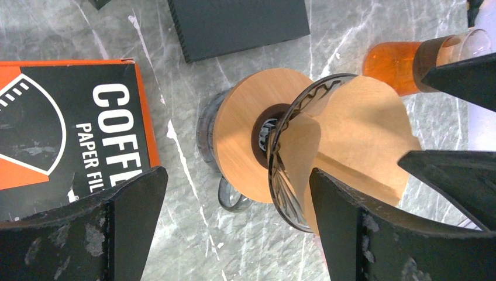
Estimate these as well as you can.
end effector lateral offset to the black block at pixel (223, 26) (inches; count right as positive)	-0.9
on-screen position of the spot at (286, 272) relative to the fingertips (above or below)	below
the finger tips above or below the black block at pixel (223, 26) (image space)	below
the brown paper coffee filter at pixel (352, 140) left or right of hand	right
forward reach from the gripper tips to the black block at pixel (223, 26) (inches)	7.3
